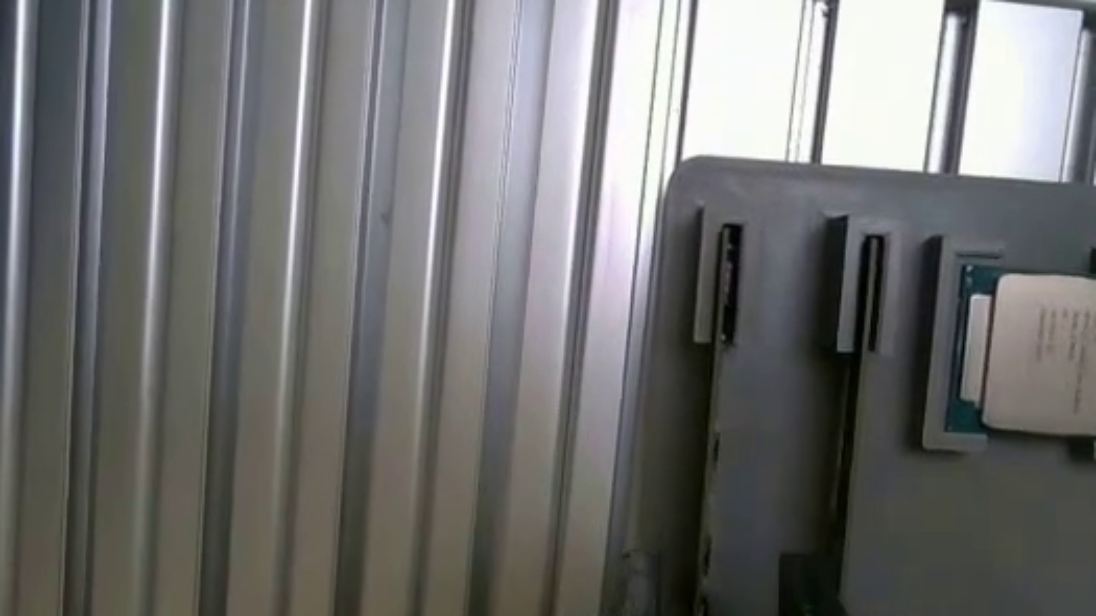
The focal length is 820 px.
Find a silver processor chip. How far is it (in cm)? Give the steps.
Position in the image: (1061, 330)
Endpoints: (1049, 432), (1066, 277)
Apparent size = sqrt((1066 - 1049)^2 + (432 - 277)^2) = 156 px
Physical size: about 4.1 cm
Depth = focal length * physical size / apparent size = 820 * 4.1 / 156 = 21.6 cm
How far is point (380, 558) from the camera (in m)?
0.241
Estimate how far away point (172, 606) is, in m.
0.240
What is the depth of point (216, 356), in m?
0.237
